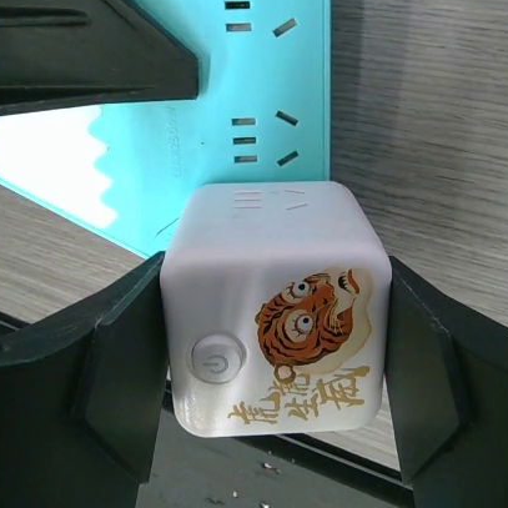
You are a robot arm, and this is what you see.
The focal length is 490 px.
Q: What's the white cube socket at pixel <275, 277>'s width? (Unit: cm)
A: 5.3 cm
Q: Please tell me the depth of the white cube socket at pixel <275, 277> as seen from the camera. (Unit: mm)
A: 114 mm
